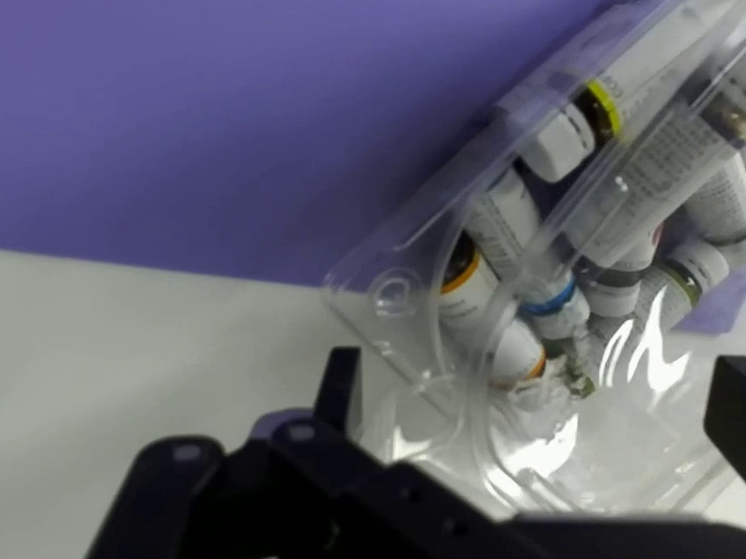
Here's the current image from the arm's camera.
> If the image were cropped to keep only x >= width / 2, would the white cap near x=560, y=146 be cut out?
no
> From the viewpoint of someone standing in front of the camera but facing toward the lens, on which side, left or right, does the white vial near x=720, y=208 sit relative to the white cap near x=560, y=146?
left
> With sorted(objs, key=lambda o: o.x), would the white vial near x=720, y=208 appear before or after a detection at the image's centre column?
after
